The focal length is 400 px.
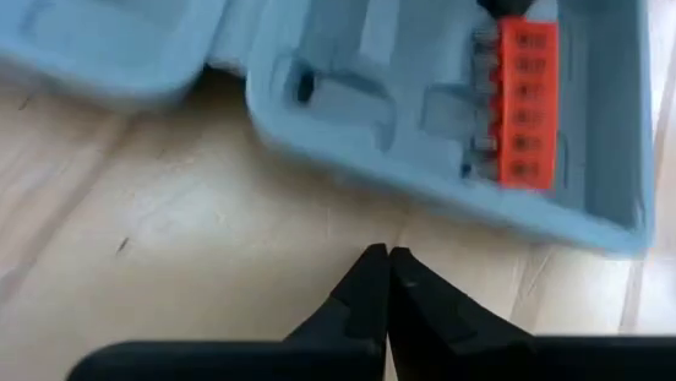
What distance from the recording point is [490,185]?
0.11m

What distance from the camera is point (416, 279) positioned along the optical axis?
0.08 metres

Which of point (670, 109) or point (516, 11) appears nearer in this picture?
point (516, 11)

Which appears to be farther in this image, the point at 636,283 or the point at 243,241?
the point at 636,283

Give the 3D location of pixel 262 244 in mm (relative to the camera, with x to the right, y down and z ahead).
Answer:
(-19, 14, 101)

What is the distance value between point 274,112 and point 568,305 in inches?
4.48

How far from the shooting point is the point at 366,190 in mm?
113

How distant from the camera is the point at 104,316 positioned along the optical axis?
0.09 m

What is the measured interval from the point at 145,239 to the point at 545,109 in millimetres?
110

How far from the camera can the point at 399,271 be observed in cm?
8.5

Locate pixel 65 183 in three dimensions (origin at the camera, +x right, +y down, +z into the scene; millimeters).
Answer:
(-61, -2, 90)

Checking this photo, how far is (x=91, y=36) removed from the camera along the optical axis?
0.291ft

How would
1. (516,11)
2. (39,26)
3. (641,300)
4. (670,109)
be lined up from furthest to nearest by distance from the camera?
(670,109), (641,300), (516,11), (39,26)

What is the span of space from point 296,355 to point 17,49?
0.09 meters

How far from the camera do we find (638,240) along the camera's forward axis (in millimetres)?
110

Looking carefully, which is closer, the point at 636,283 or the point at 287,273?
the point at 287,273

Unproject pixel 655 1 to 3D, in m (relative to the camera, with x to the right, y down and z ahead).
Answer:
(0.157, -0.093, 0.190)

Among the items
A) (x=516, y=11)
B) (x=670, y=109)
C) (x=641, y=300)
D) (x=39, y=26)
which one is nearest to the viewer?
(x=39, y=26)

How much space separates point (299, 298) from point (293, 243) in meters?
0.01

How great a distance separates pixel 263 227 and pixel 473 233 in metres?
0.06

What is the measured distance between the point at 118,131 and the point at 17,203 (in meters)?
0.03

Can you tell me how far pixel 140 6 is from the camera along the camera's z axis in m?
0.10

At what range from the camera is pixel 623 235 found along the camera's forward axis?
0.11 m
